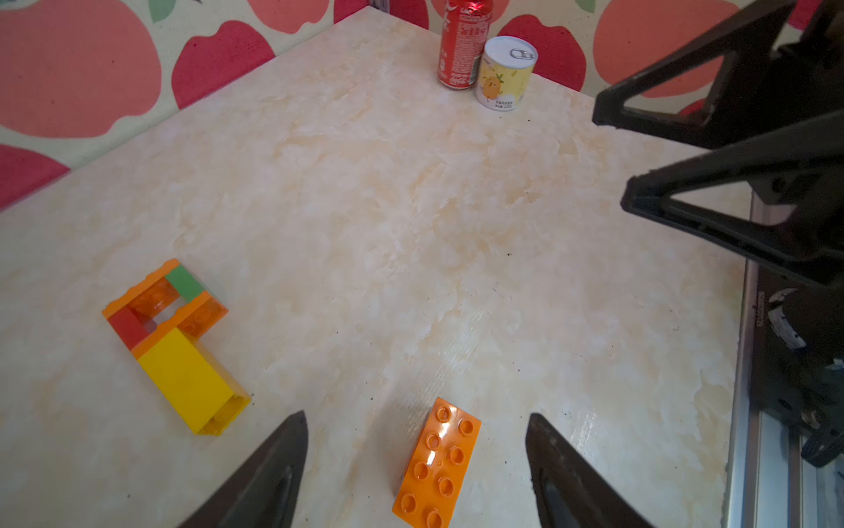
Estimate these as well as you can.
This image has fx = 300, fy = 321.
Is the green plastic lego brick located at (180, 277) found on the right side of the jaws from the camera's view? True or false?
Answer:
False.
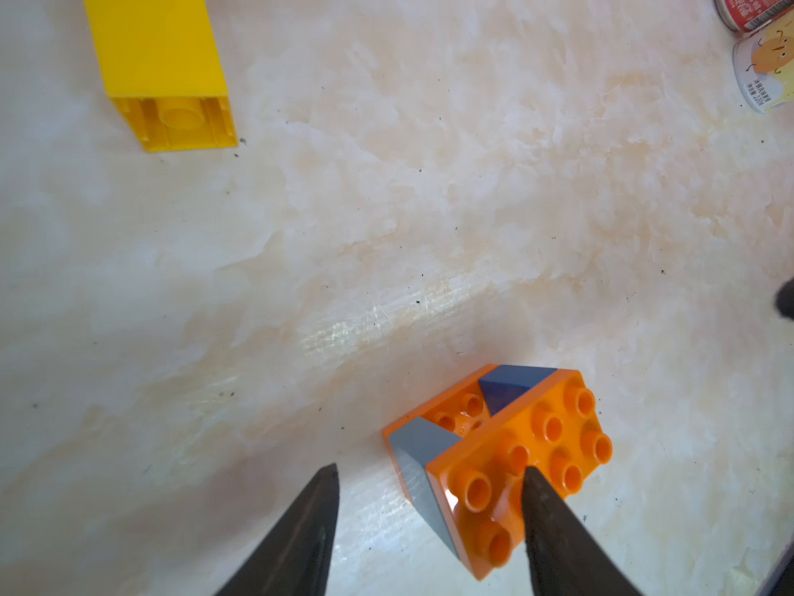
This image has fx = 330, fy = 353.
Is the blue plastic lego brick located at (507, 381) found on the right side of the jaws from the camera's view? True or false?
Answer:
True.
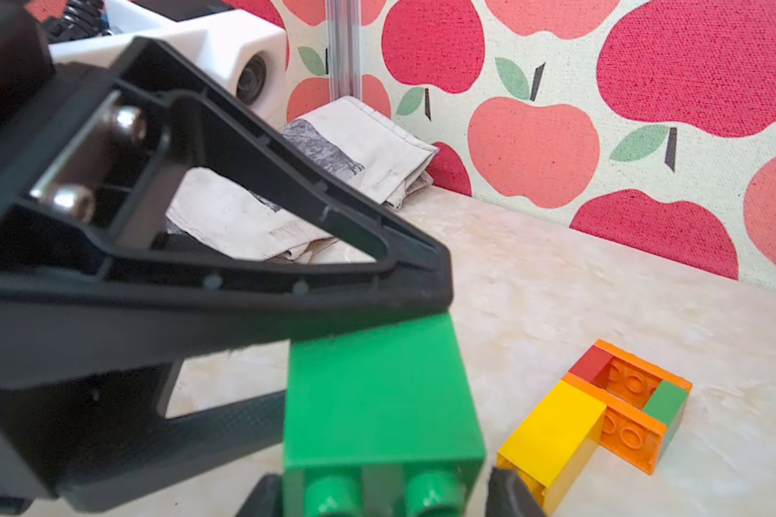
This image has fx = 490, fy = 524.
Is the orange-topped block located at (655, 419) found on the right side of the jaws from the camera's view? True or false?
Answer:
True.
